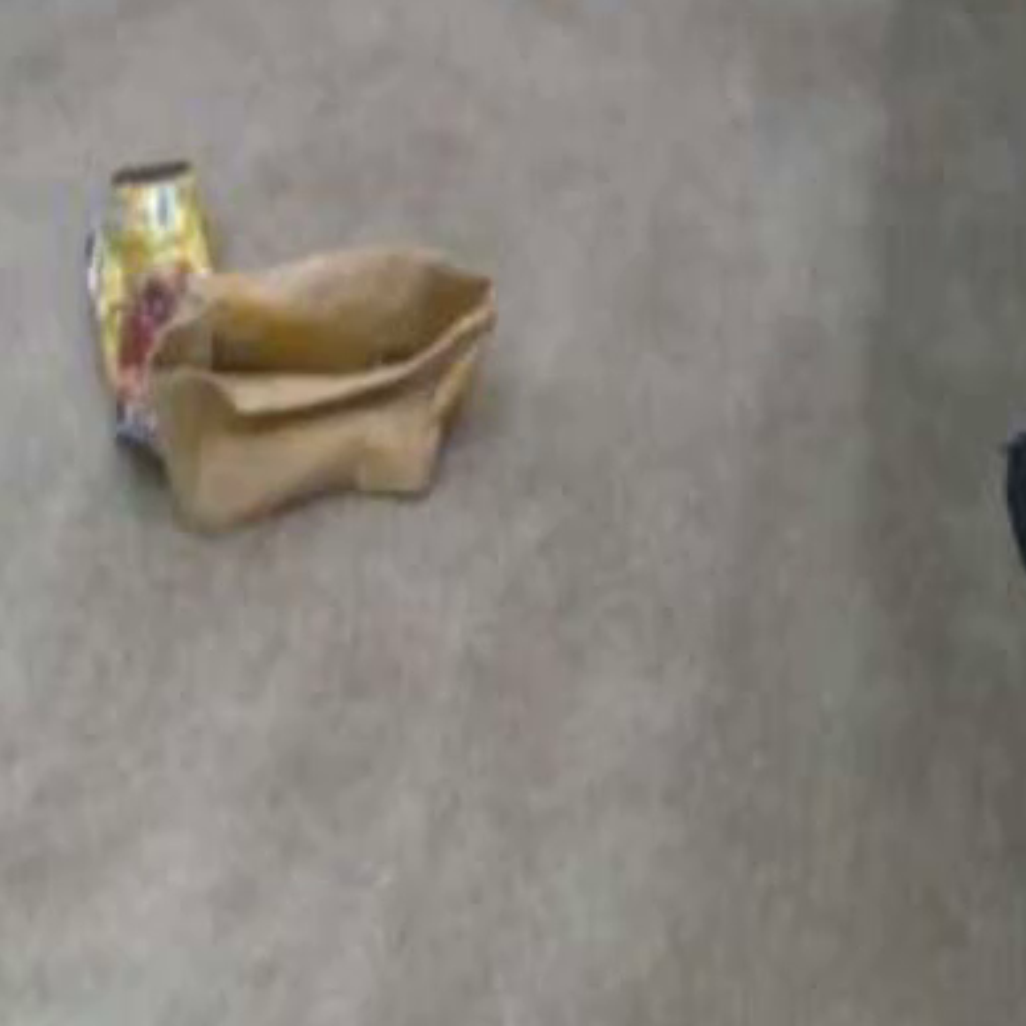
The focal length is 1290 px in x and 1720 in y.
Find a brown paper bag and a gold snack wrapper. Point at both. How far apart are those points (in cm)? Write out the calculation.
Brown paper bag: at (314, 375), depth ≈ 66.9 cm
Gold snack wrapper: at (155, 242), depth ≈ 78.3 cm
Offset in the image plane ≈ 12.2 cm
Depth offset = 78.3 − 66.9 = 11.4 cm
Straight-line distance = √(offset in the image plane² + depth offset²) = √(12.2² + 11.4²) = 16.7 cm
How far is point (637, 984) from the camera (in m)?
0.487
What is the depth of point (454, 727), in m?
0.569
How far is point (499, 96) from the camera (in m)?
0.912
